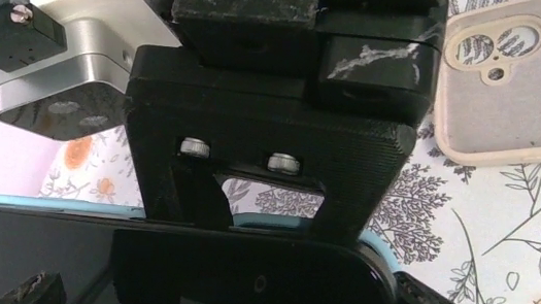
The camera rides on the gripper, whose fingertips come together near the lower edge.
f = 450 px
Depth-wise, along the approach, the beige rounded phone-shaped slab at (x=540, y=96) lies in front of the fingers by 11.0 cm.
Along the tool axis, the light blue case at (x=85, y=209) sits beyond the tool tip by 2.7 cm.
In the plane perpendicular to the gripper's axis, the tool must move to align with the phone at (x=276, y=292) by 1.2 cm right and 0.2 cm up.
